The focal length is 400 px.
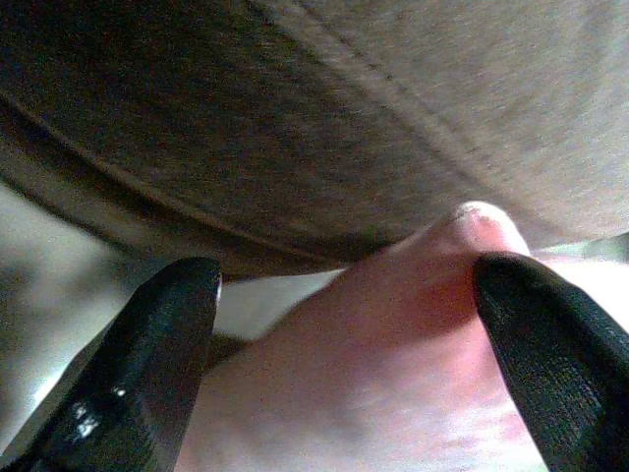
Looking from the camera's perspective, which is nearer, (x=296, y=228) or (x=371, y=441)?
(x=371, y=441)

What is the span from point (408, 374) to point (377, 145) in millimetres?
70

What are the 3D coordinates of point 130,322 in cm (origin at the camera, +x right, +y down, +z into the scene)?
(-3.2, 1.5, 6.8)

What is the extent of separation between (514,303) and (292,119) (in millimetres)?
75

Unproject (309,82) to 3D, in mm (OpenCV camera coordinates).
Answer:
(-2, -39, 102)

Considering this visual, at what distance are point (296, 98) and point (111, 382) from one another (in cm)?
8.0

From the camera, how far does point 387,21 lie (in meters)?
0.092

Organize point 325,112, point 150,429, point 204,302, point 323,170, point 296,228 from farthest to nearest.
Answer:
point 296,228, point 323,170, point 325,112, point 204,302, point 150,429

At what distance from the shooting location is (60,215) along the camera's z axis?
0.366 metres

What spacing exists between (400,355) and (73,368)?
0.084m

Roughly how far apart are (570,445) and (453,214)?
0.057m

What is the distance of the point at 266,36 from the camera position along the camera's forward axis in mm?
92

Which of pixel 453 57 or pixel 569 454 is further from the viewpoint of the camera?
pixel 453 57

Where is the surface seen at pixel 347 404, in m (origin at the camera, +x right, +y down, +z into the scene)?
(0.010, 0.058, 0.137)

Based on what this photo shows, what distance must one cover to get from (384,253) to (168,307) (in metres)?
0.075

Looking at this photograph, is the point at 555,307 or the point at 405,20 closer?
the point at 555,307

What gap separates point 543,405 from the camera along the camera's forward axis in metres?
0.074

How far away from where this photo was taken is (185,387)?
78mm

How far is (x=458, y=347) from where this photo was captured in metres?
0.106

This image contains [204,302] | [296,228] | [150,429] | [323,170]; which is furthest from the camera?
[296,228]

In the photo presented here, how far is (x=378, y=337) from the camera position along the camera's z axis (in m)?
0.120

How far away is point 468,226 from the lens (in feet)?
0.335

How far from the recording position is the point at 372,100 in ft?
0.354
